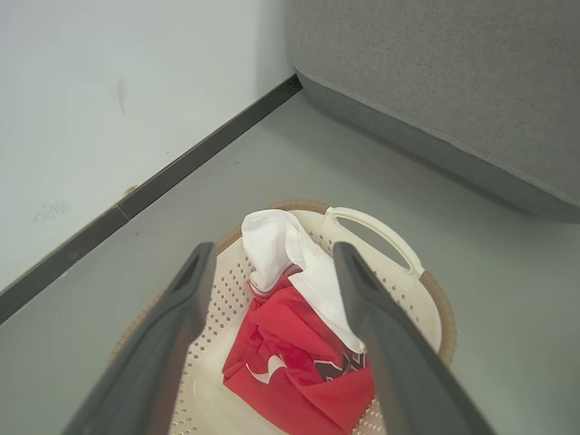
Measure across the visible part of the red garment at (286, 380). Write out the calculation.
Real span ~ 12.7 cm
Edge pixels: (257, 410), (334, 333)
Span in pixels = sqrt((334 - 257)**2 + (410 - 333)**2) = 109 px
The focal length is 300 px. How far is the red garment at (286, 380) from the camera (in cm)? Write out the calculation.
Depth = focal length * real span / span in pixels = 300 * 12.7 / 109 = 35.0 cm
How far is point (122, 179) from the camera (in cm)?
48.4
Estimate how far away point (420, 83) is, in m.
0.40
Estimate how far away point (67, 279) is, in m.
0.48
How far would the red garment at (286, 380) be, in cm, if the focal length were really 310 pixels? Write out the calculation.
Depth = focal length * real span / span in pixels = 310 * 12.7 / 109 = 36.1 cm
